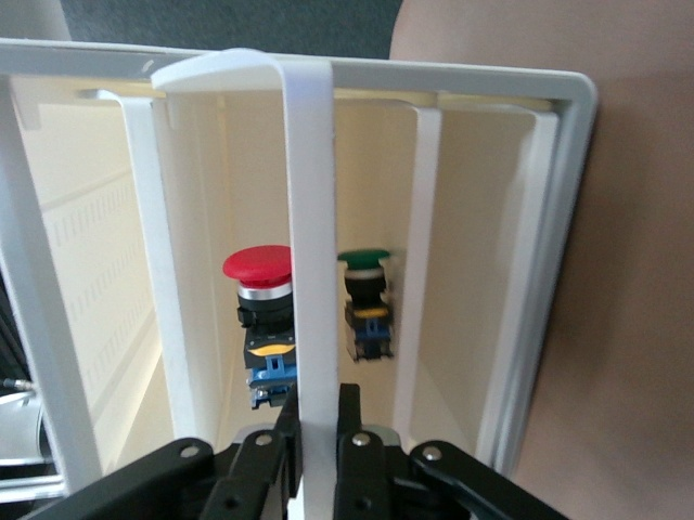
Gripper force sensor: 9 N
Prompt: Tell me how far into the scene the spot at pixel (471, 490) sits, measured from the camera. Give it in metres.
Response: 0.096 metres

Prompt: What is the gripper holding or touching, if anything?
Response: Seemingly the bin's middle divider

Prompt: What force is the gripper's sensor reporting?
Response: The gripper's force sensor reports 9 N.

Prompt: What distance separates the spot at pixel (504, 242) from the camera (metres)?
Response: 0.265 metres

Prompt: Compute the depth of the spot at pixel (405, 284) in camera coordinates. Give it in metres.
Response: 0.240 metres

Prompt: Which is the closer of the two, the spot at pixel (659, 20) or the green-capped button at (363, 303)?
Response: the spot at pixel (659, 20)

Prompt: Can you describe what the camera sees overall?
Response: A pale plastic bin with dividers is being viewed from a gripper's camera, with two push-button switches inside, one with a red cap and one with a green cap. Black gripper parts reach in from the bottom of the view. A plain brownish surface is on the right and a dark grey surface is at the top.

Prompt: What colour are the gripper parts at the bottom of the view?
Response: Black

